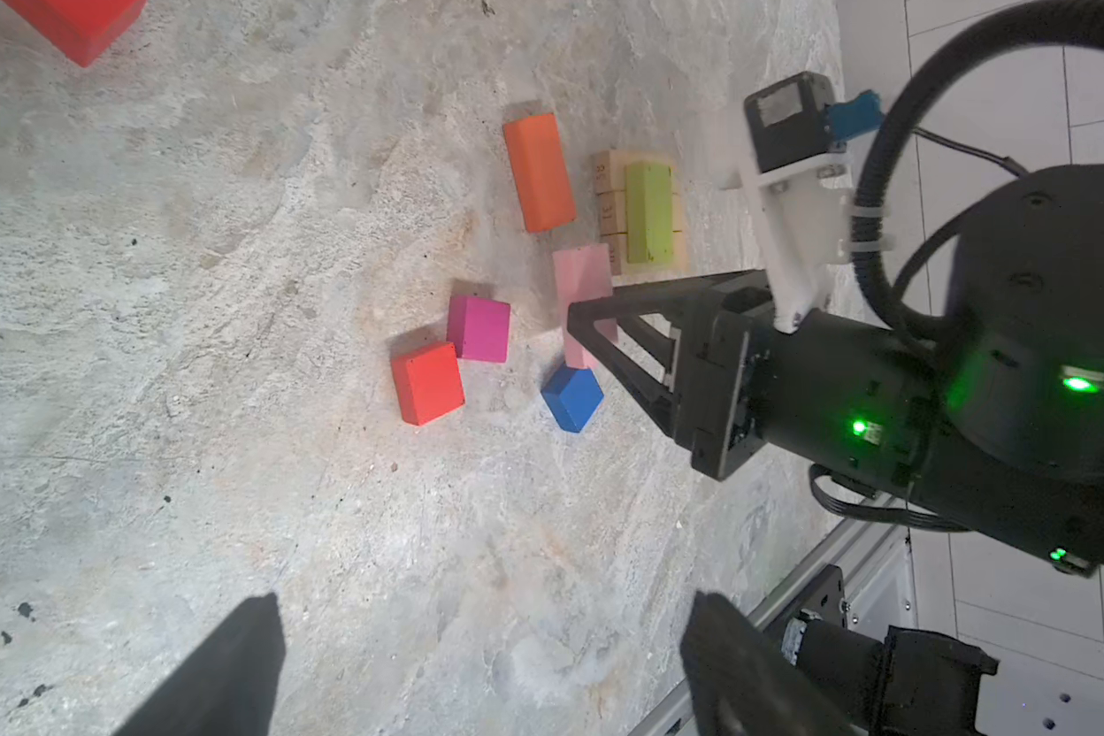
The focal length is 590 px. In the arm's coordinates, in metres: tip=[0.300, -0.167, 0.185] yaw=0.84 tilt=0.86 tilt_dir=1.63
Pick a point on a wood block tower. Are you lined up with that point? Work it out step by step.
Wood block tower: at (643, 216)
Going straight down, the gripper lands at: (188, 466)
Error right in the picture ≈ 0.250 m
Error up in the picture ≈ 0.119 m
Picture right, in the arm's axes = (cos(yaw), sin(yaw)) = (cos(0.84), sin(0.84)) = (0.667, 0.745)
Picture up, in the arm's axes = (-sin(yaw), cos(yaw)) = (-0.745, 0.667)
Move = error right × picture right + error up × picture up = 0.250 × (0.667, 0.745) + 0.119 × (-0.745, 0.667) = (0.078, 0.266) m
New position = tip + move = (0.300, -0.167) + (0.078, 0.266) = (0.378, 0.099) m
Length of the move = √(0.078² + 0.266²) = 0.277 m
Lined up (within 0.02 m)? 0.277 ≥ 0.02, so no
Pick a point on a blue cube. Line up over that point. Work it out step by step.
Blue cube: at (572, 397)
Going straight down, the gripper lands at: (188, 466)
Error right in the picture ≈ 0.201 m
Error up in the picture ≈ 0.016 m
Picture right, in the arm's axes = (cos(yaw), sin(yaw)) = (cos(0.84), sin(0.84)) = (0.667, 0.745)
Picture up, in the arm's axes = (-sin(yaw), cos(yaw)) = (-0.745, 0.667)
Move = error right × picture right + error up × picture up = 0.201 × (0.667, 0.745) + 0.016 × (-0.745, 0.667) = (0.122, 0.160) m
New position = tip + move = (0.300, -0.167) + (0.122, 0.160) = (0.422, -0.007) m
Length of the move = √(0.122² + 0.160²) = 0.201 m
Lined up already (within 0.02 m)? 0.201 ≥ 0.02, so no
